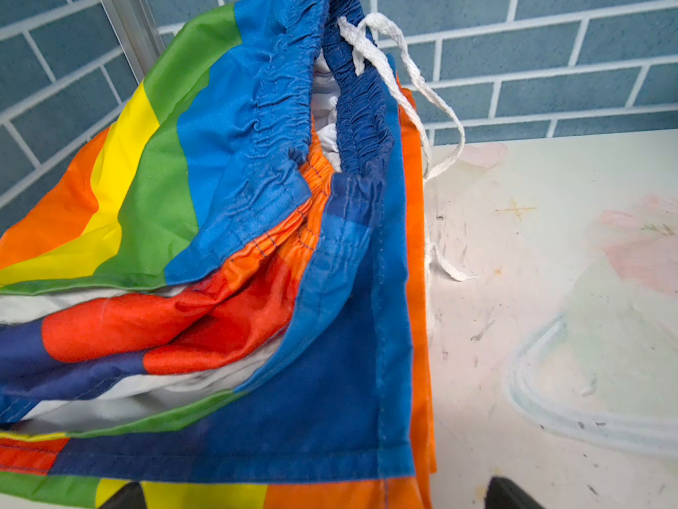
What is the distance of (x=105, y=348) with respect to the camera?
0.375ft

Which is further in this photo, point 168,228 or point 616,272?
point 616,272

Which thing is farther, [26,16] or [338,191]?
[26,16]

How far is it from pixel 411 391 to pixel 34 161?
366 millimetres

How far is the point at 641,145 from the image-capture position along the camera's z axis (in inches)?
14.23

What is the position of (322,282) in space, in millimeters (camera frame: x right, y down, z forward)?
(-6, 9, 114)

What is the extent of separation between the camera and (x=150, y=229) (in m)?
0.17

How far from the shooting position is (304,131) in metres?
0.15

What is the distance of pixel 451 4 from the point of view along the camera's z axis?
1.162ft

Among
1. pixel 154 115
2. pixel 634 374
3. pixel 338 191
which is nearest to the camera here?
pixel 338 191

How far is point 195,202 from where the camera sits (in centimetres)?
17.0

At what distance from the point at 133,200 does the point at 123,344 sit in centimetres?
8.7

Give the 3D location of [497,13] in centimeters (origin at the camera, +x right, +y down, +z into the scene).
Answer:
(14.4, -20.5, 35.4)

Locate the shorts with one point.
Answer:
(208,214)

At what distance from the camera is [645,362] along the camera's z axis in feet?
0.67

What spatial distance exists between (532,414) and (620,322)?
3.51 inches

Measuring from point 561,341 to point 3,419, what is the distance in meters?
0.29

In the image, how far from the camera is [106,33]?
0.38 metres
